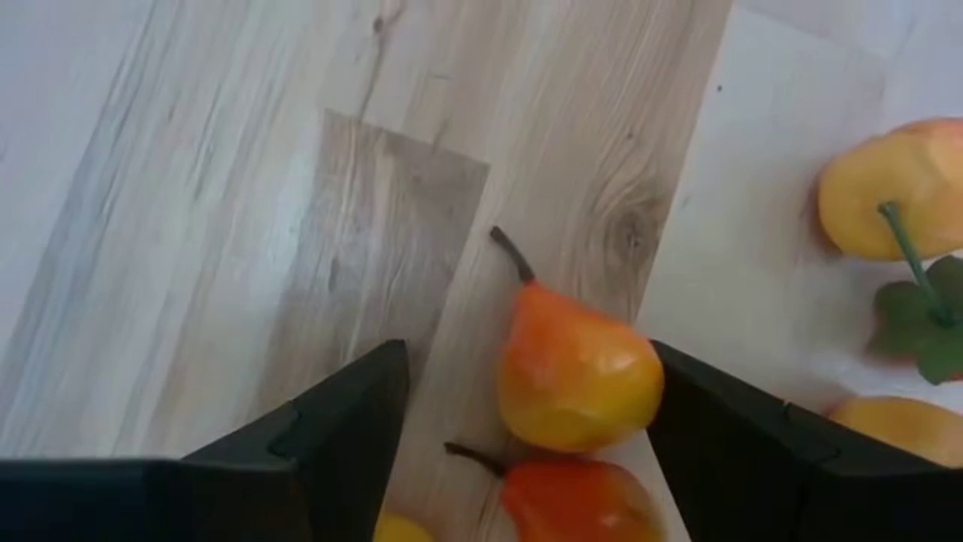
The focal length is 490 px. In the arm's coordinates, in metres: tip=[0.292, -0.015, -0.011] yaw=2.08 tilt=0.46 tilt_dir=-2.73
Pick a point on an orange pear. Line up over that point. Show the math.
Orange pear: pixel (577, 369)
Going straight down, the gripper lands at: (529, 360)
Offset right in the picture ≈ 0.006 m
Offset up in the picture ≈ 0.000 m
Picture right, in the arm's axes = (cos(yaw), sin(yaw)) = (cos(2.08), sin(2.08)) = (-0.487, 0.873)
Picture up, in the arm's axes = (-sin(yaw), cos(yaw)) = (-0.873, -0.487)
Move = offset right * picture right + offset up * picture up = 0.006 * (-0.487, 0.873) + 0.000 * (-0.873, -0.487) = (-0.003, 0.005) m
Goal = tip + move = (0.292, -0.015) + (-0.003, 0.005) = (0.289, -0.010) m
Distance to move = sqrt((-0.003)^2 + 0.005^2) = 0.006 m
Lined up already (within 0.02 m)? 0.006 < 0.02, so yes
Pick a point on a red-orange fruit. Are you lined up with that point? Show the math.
Red-orange fruit: pixel (580, 505)
Going straight down, the gripper lands at: (529, 360)
Offset right in the picture ≈ 0.008 m
Offset up in the picture ≈ -0.026 m
Picture right, in the arm's axes = (cos(yaw), sin(yaw)) = (cos(2.08), sin(2.08)) = (-0.487, 0.873)
Picture up, in the arm's axes = (-sin(yaw), cos(yaw)) = (-0.873, -0.487)
Move = offset right * picture right + offset up * picture up = 0.008 * (-0.487, 0.873) + (-0.026) * (-0.873, -0.487) = (0.019, 0.020) m
Goal = tip + move = (0.292, -0.015) + (0.019, 0.020) = (0.311, 0.005) m
Distance to move = sqrt(0.019^2 + 0.020^2) = 0.028 m
Lined up (within 0.02 m)? 0.028 >= 0.02, so no
